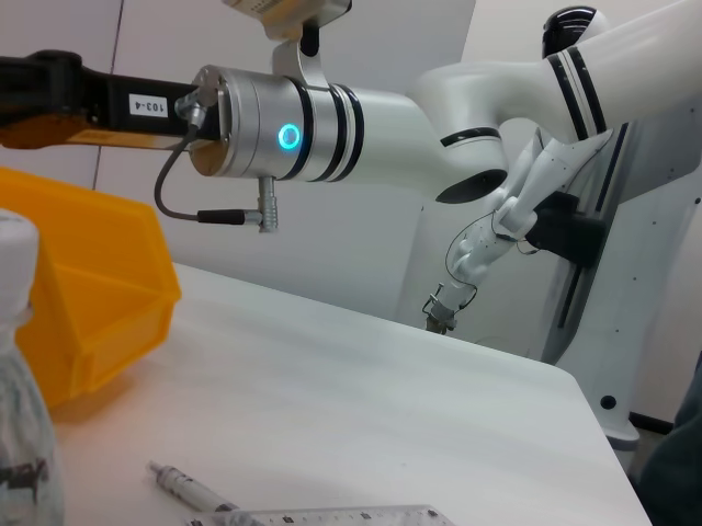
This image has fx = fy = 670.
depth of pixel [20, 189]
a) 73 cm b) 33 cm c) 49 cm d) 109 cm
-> c) 49 cm
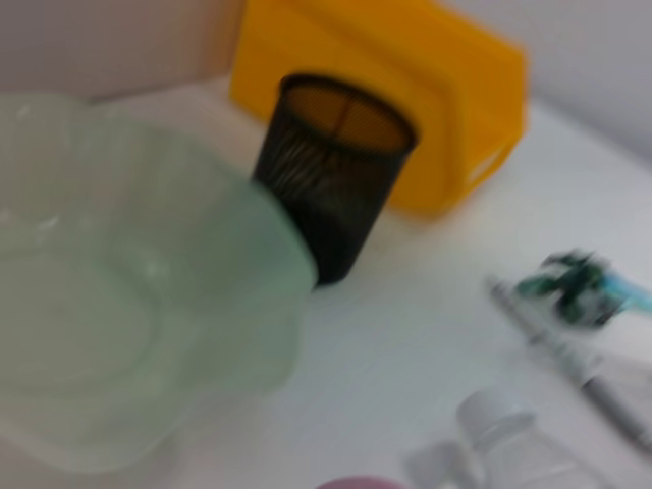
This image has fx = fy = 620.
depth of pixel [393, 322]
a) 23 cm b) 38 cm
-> b) 38 cm
